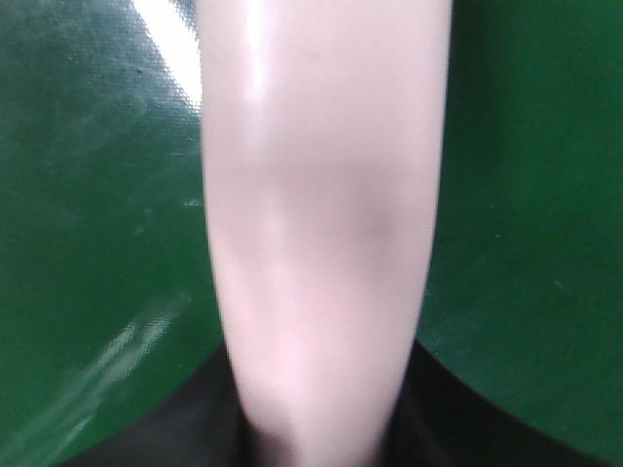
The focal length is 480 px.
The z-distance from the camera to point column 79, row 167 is 0.156m.
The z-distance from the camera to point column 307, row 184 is 0.074m.
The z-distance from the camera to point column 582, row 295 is 0.158m.
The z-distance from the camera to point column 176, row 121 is 0.150m.
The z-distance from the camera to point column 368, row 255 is 0.078m.
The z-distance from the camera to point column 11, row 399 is 0.179m.
